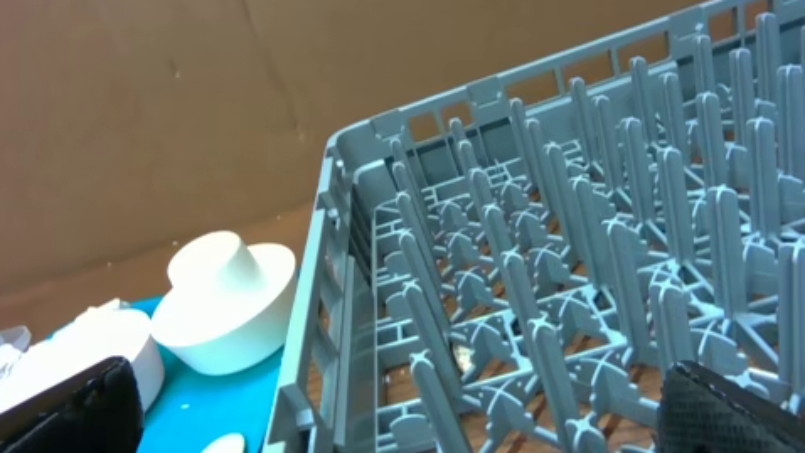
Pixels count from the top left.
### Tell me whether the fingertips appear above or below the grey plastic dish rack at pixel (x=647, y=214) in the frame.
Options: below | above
below

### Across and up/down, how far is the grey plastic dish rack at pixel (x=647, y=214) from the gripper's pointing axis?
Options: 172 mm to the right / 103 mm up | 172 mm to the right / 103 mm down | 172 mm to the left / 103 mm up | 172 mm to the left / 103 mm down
172 mm to the right / 103 mm down

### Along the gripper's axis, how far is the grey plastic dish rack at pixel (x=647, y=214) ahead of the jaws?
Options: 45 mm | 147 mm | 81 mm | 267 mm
267 mm

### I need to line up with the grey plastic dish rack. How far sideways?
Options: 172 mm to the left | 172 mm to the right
172 mm to the right

